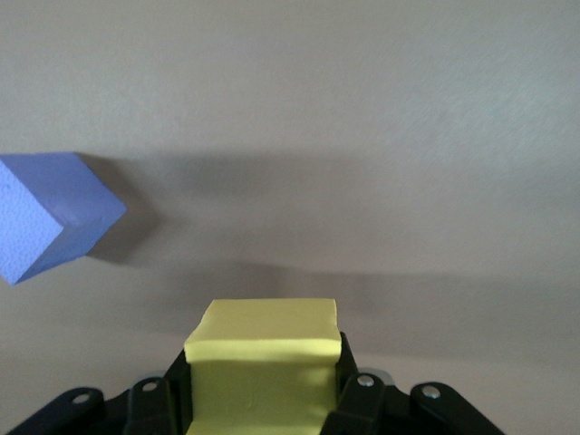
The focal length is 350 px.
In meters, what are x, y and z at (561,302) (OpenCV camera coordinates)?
(0.177, 0.055, 0.228)

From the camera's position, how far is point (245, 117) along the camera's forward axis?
236 mm

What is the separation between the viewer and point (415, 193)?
22.8cm

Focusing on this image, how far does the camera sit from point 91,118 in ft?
0.84

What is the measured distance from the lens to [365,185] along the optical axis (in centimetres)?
23.3

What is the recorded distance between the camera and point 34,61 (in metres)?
0.25

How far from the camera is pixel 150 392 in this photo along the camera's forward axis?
0.11m

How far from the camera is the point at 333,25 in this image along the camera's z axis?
0.706 feet

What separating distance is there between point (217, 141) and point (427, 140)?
0.14 meters

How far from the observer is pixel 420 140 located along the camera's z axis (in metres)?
0.22

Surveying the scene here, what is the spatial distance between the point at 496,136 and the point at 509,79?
0.109 ft

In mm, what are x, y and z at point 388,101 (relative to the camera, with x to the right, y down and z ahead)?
(60, -74, 219)

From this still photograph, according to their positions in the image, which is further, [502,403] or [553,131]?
[502,403]

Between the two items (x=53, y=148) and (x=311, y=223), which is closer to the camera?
(x=311, y=223)

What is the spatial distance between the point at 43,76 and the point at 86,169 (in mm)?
73

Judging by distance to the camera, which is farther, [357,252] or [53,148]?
[53,148]

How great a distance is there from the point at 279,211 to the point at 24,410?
31.2 centimetres

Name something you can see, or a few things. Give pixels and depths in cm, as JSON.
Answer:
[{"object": "purple block", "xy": [50, 213], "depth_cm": 20.9}, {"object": "yellow block", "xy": [263, 340], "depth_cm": 12.3}]
